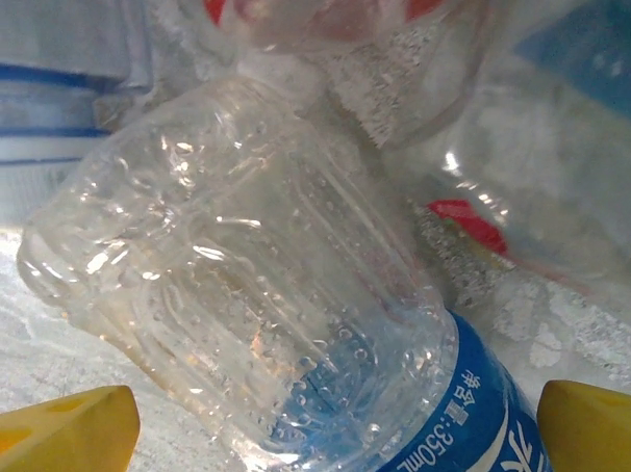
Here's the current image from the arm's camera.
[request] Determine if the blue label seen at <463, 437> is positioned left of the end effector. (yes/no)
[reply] No
